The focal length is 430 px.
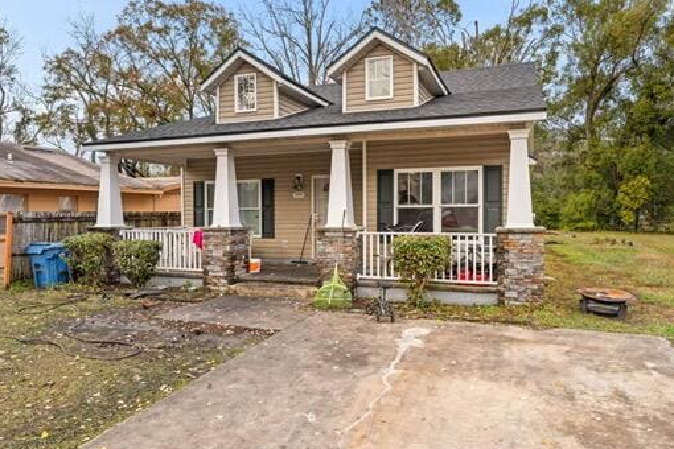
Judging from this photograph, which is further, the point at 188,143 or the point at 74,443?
the point at 188,143

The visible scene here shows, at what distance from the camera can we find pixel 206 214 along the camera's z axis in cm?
1076

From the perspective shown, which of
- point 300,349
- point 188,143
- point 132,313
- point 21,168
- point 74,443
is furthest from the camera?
point 21,168

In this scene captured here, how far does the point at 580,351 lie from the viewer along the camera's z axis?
4811 mm

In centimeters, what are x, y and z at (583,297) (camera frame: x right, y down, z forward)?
(386, 115, 663)

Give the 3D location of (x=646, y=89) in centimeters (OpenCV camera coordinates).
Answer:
(1538, -673, 2073)

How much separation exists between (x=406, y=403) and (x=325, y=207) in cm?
663

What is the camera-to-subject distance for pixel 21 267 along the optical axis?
31.4 feet

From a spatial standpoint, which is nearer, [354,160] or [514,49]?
[354,160]

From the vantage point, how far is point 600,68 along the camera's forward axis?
2224 cm

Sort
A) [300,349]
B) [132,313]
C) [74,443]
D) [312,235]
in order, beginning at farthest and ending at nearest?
[312,235] > [132,313] > [300,349] > [74,443]

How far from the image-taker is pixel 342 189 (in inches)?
296

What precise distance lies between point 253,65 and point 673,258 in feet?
42.0

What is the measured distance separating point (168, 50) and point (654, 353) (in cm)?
2410

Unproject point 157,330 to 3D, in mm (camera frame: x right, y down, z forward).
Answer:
(-2403, 1427, 5901)

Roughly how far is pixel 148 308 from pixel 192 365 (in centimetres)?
304

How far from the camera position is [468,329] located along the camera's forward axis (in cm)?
576

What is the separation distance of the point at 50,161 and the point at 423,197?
584 inches

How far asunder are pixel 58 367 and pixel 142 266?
406cm

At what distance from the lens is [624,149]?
68.3 feet

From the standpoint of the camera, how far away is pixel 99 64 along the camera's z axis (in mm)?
22855

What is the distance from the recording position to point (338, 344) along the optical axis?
5215 millimetres
